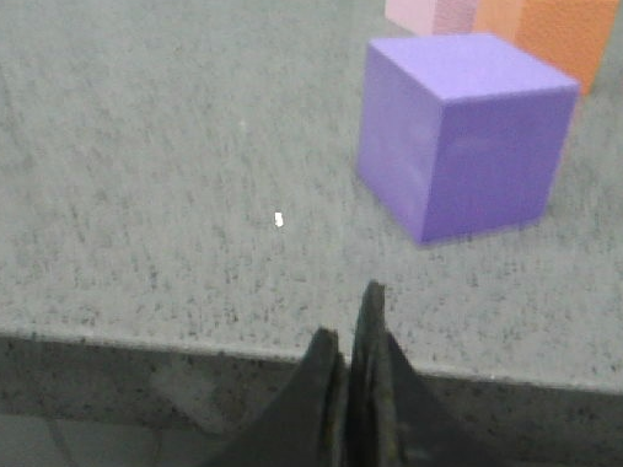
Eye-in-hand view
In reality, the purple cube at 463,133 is 8.1 centimetres wide.
